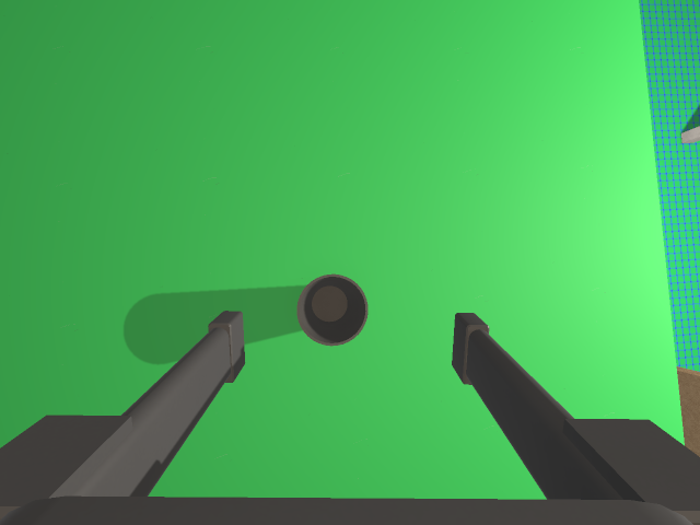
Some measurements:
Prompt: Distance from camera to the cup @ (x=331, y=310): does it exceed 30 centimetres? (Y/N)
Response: Y.

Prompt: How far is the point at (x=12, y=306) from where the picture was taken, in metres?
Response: Roughly 0.45 metres.

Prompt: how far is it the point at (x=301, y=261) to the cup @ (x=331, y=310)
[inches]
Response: Roughly 3 inches.

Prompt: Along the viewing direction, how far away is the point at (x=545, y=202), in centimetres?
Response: Roughly 53 centimetres.

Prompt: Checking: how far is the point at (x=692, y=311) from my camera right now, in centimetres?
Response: Roughly 152 centimetres.

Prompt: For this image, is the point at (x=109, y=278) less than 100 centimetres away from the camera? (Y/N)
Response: Y.

